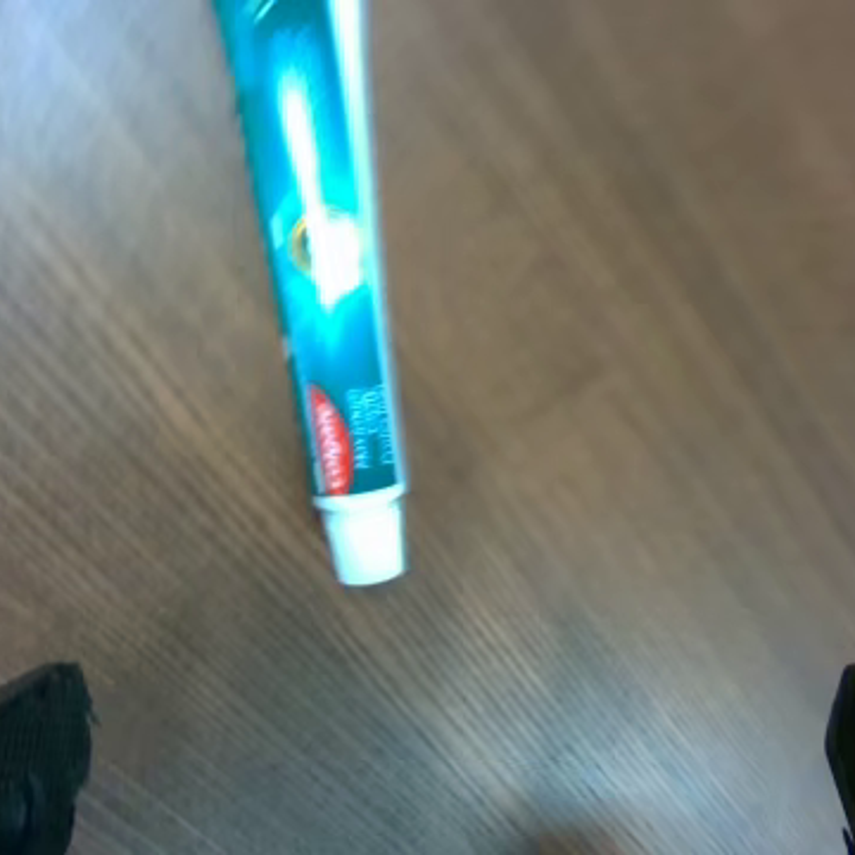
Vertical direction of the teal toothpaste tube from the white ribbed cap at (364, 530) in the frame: up
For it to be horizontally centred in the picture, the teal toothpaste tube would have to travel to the right.
